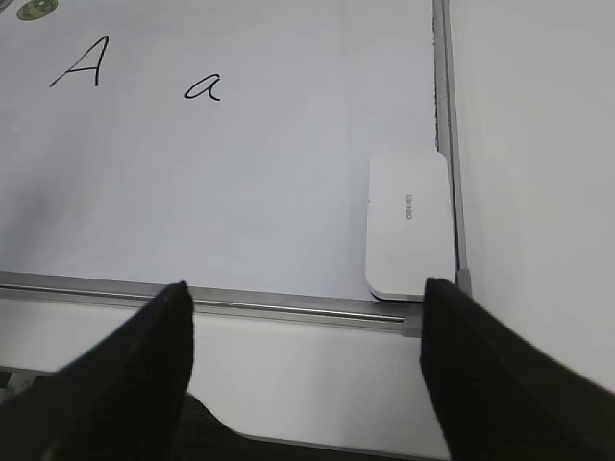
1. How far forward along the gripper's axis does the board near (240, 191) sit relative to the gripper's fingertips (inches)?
about 11.7 in
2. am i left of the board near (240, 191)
nope
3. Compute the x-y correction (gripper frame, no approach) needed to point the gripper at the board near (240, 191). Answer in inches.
left by 2.1 in, down by 3.4 in
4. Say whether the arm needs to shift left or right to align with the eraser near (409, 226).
right
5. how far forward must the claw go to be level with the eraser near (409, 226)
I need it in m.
about 0.210 m
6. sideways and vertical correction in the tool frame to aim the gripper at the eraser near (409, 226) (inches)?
right by 3.2 in, down by 3.1 in
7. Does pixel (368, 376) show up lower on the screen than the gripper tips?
yep
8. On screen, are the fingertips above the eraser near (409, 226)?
nope
